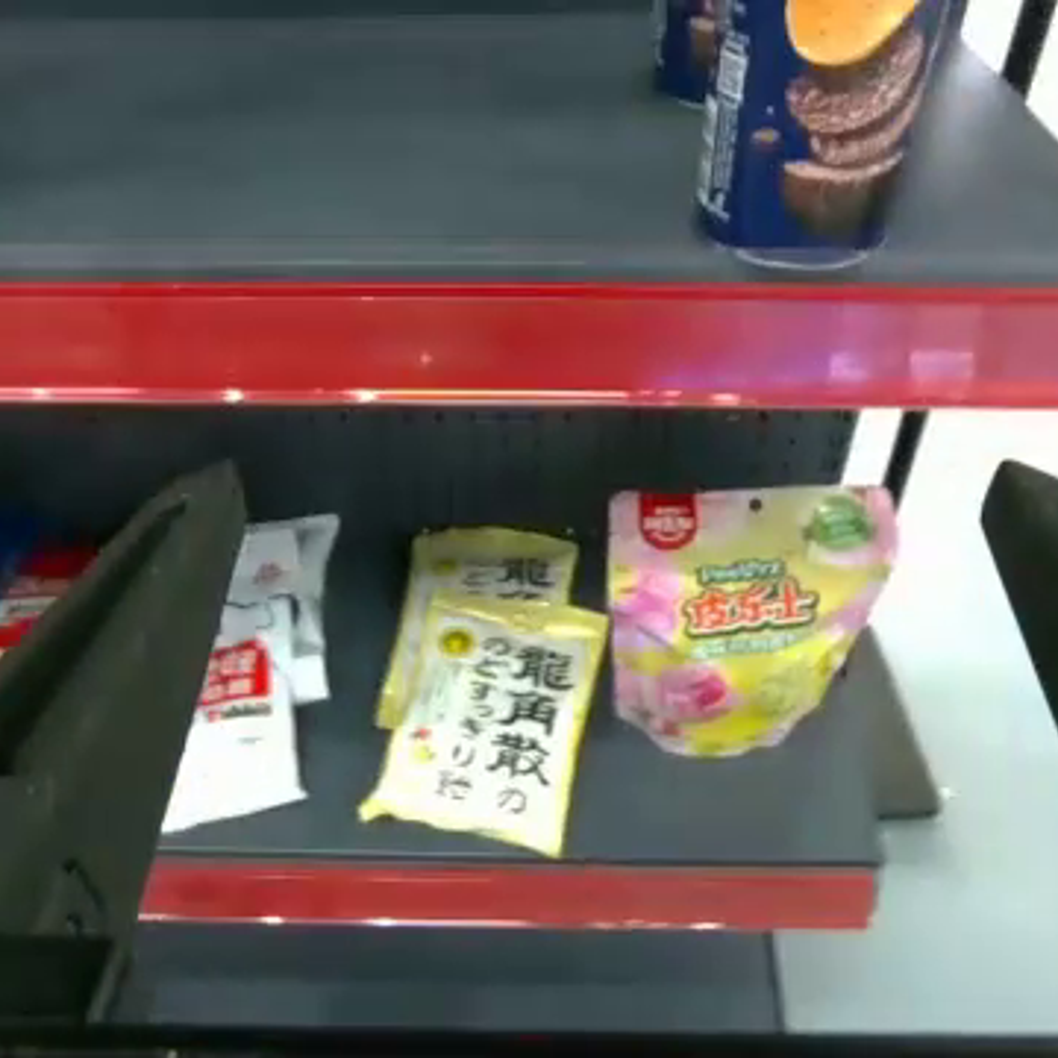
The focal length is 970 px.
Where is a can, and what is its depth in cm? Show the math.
Pixel: (827, 60)
Edges: (705, 106), (905, 141)
Apparent size = sqrt((905 - 705)**2 + (141 - 106)**2) = 203 px
Real size ~ 6.2 cm
Depth = focal length * real size / apparent size = 970 * 6.2 / 203 = 29.6 cm
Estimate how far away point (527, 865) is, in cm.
62.0
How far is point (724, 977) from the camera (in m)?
0.979
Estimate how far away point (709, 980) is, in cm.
97.7
